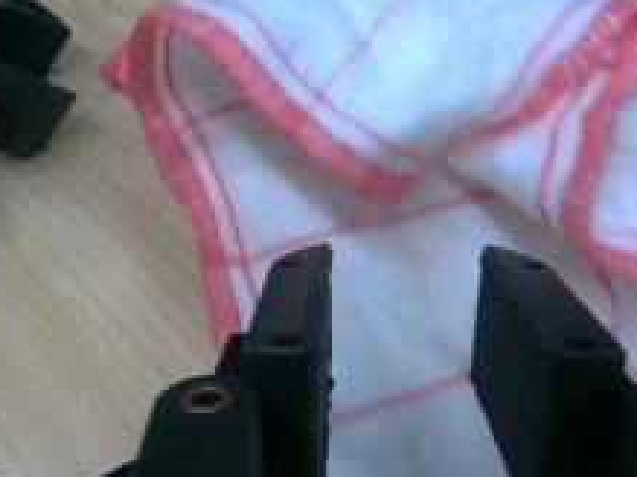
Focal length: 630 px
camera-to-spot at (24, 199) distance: 18.4 cm
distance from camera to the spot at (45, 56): 19.9 cm
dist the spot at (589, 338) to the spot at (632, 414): 1.1 cm
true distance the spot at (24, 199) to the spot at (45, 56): 4.7 cm
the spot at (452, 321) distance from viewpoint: 15.7 cm
